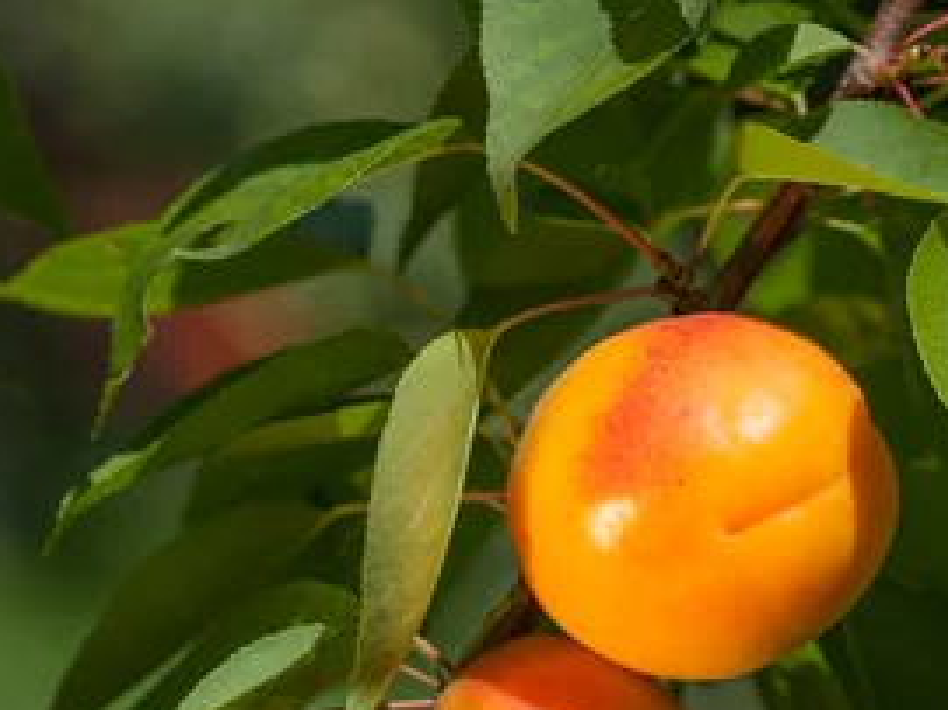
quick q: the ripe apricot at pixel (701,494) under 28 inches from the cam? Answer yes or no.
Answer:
yes
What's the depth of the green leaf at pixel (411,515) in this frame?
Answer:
It's about 21.4 inches away.
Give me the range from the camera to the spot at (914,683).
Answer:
Around 26.4 inches.
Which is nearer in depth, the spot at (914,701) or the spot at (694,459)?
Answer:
That would be the spot at (694,459).
